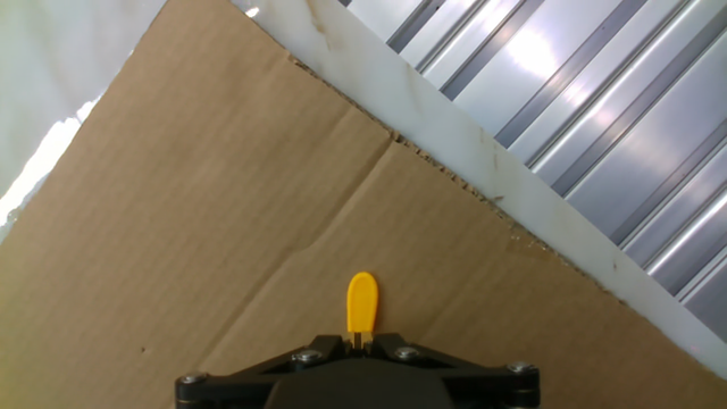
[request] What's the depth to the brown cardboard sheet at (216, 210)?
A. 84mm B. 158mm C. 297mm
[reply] C. 297mm
